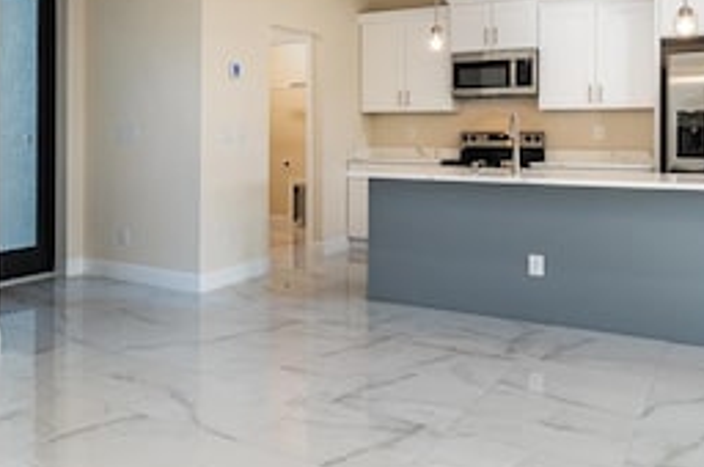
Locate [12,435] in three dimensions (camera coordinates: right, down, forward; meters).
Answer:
(-1.40, 0.83, 3.01)

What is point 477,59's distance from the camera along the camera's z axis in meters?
7.51

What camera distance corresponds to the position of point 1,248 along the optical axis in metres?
5.75

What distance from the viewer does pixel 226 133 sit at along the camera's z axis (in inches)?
238

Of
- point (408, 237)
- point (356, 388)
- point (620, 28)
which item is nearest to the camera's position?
point (356, 388)

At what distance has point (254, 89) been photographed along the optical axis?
6.38 meters

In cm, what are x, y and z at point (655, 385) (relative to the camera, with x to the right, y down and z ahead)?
(141, 71, 420)

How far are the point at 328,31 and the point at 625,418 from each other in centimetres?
487

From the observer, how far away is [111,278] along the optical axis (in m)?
6.18

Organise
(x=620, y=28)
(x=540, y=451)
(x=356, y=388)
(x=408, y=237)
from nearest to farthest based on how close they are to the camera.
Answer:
(x=540, y=451) < (x=356, y=388) < (x=408, y=237) < (x=620, y=28)

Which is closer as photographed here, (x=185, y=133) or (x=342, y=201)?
(x=185, y=133)

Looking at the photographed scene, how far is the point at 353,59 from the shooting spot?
8.00 metres

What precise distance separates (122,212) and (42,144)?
93 centimetres

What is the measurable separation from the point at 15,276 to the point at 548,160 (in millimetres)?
5007

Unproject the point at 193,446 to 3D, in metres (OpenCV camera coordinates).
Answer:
(-0.65, 0.84, 3.07)

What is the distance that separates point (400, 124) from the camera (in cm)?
825

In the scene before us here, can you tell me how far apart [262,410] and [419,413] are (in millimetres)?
688

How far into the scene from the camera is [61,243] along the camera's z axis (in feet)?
20.3

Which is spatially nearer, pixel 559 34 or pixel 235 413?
pixel 235 413

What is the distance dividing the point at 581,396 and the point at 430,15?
4.73 m

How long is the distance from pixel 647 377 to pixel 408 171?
1841mm

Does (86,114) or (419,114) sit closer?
(86,114)

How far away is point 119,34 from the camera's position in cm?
597
